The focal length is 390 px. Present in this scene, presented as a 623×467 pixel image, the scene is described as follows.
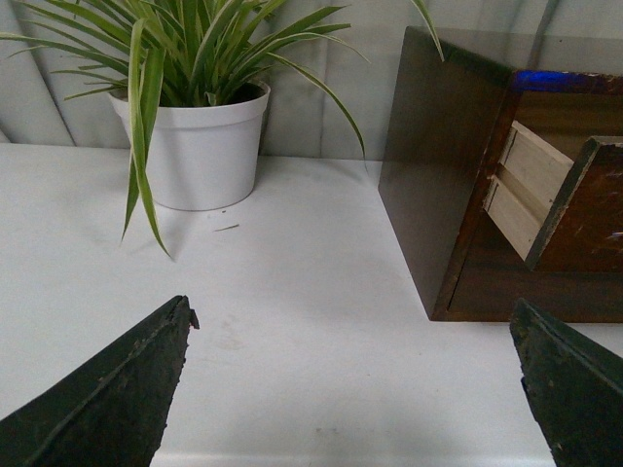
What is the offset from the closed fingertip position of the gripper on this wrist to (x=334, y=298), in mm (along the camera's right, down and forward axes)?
(11, 36, 255)

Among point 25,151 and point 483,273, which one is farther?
point 25,151

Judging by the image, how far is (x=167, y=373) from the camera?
3.41 inches

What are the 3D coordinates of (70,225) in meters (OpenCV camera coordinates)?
(-0.268, -0.015, 0.428)

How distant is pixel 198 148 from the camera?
0.41 m

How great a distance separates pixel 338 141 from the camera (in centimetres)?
59.7

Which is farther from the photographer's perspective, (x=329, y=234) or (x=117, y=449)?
(x=329, y=234)

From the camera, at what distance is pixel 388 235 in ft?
1.48

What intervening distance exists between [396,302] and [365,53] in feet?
1.14

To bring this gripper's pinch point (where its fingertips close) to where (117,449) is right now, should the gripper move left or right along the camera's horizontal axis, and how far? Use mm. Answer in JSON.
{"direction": "left", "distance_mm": 46}

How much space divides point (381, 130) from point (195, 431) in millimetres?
480

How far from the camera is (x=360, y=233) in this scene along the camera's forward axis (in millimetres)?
452

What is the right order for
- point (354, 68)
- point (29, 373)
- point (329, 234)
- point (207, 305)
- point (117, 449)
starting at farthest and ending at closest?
1. point (354, 68)
2. point (329, 234)
3. point (207, 305)
4. point (29, 373)
5. point (117, 449)

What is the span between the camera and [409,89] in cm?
41.2

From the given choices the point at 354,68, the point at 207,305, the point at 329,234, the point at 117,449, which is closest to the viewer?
the point at 117,449

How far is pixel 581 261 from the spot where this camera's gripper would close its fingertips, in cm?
17.8

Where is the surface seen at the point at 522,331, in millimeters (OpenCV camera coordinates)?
(52, 23, 94)

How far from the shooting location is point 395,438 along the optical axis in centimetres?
24.9

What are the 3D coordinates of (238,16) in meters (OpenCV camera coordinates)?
(-0.075, -0.228, 0.393)

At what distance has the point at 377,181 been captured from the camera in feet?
1.86

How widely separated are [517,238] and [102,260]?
362mm

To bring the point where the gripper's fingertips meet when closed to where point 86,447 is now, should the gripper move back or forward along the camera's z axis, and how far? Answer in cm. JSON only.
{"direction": "back", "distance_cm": 4.0}

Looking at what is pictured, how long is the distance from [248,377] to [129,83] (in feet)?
0.85

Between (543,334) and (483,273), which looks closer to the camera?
(543,334)

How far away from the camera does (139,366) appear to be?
0.07 m

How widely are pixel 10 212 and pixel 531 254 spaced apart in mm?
523
